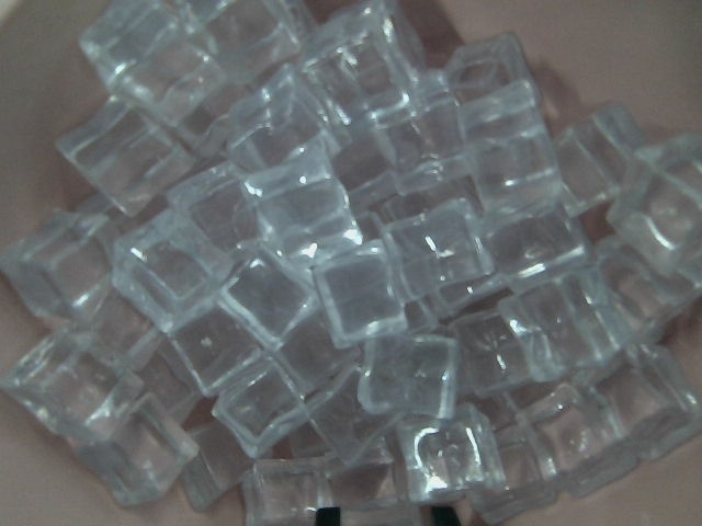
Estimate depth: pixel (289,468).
15.2 cm

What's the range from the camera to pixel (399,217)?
13.6 cm

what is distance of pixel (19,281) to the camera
12.8 cm

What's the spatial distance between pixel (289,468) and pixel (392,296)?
6.3 cm

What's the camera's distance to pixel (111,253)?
13.4 cm

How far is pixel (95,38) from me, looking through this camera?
11.6 cm

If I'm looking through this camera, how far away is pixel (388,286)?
13.3 cm

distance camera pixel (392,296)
13.3 cm

